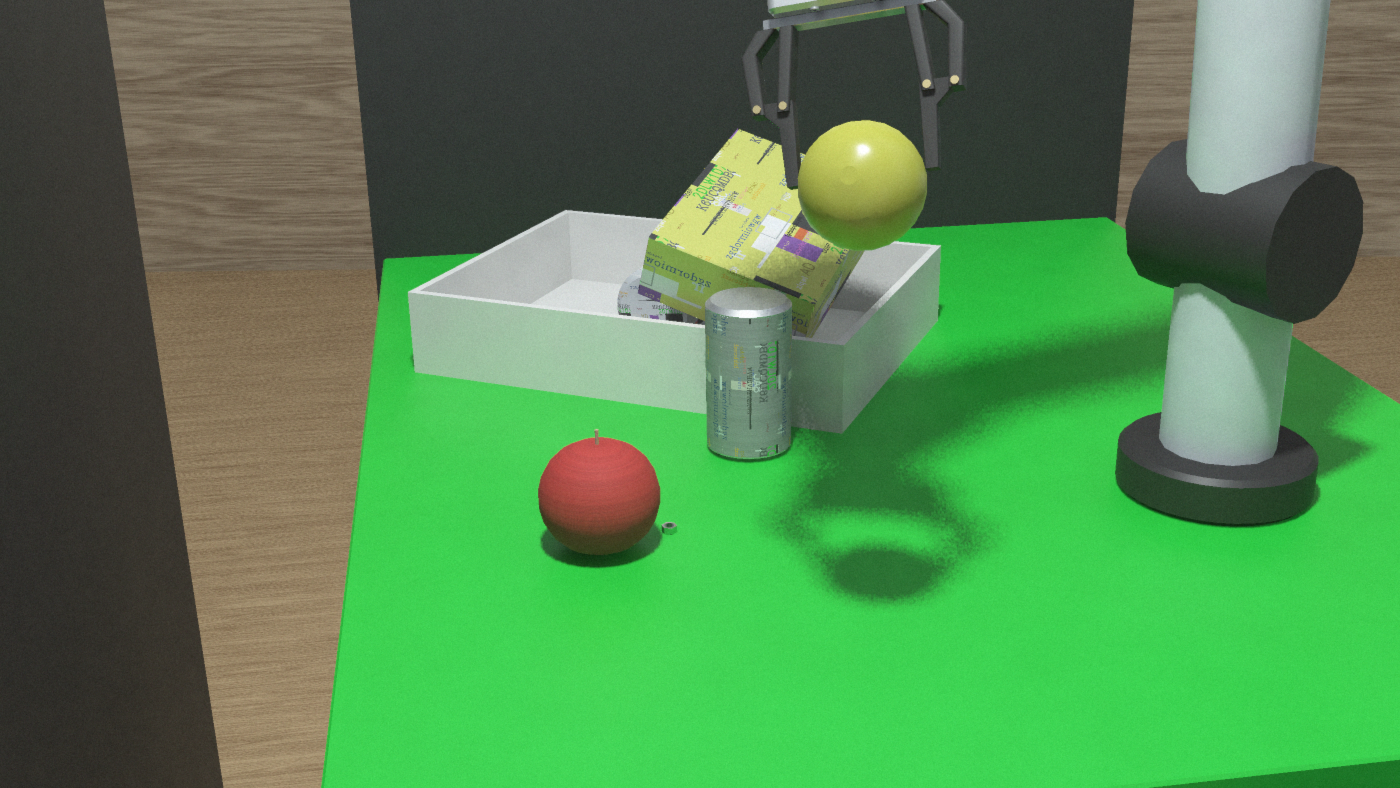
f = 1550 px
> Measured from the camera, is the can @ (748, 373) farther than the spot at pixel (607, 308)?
no
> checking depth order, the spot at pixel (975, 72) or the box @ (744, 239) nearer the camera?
box @ (744, 239)
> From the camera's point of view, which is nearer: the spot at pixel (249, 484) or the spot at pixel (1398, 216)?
spot at pixel (249, 484)
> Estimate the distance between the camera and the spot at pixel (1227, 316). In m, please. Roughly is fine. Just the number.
1.0
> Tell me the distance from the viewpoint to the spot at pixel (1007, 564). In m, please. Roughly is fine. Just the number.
1.0
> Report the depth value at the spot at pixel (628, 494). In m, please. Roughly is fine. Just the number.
1.0
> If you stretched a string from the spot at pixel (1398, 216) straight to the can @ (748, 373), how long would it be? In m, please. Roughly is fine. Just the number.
4.2
